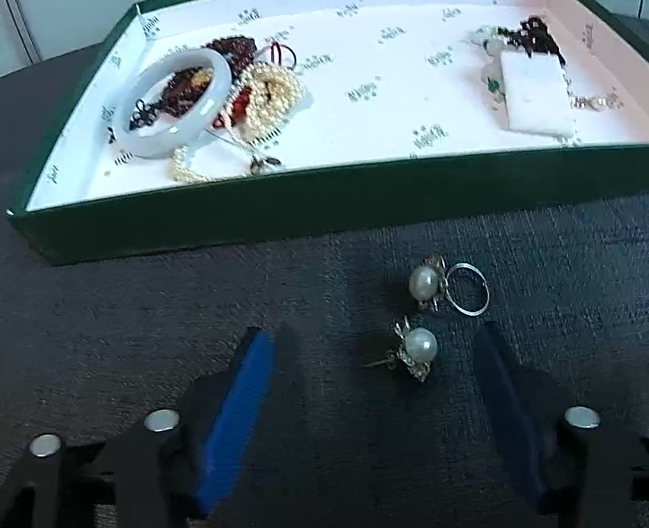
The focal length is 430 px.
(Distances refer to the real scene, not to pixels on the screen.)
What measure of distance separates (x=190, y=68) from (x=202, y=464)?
0.685ft

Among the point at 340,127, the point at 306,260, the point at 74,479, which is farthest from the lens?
the point at 340,127

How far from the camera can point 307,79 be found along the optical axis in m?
0.223

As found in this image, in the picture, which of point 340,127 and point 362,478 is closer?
point 362,478

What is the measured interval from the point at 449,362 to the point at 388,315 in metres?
0.026

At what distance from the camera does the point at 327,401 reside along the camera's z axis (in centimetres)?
12.8

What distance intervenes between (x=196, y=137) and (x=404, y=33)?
0.152 m

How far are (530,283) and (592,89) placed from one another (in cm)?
15.3

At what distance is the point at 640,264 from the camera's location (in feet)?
0.461

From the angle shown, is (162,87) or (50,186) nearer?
(50,186)

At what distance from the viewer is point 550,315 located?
0.443 ft

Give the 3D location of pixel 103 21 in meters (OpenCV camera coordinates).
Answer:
(-0.218, -0.221, 0.319)

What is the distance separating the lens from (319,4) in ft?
0.885

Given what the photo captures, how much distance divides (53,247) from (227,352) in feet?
0.299

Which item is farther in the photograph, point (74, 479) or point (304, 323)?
point (304, 323)

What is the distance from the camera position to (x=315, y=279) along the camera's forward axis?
0.153 metres

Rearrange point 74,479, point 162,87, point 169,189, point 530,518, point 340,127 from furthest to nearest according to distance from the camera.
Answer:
point 162,87
point 340,127
point 169,189
point 530,518
point 74,479

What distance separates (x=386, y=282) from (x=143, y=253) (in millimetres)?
97

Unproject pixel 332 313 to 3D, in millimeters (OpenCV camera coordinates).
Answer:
(3, 17, 145)

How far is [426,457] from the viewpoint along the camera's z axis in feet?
0.379

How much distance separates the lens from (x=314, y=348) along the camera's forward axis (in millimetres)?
138

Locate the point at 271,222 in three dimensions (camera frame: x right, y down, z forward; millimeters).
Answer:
(-19, -15, 154)

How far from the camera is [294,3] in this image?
268 millimetres
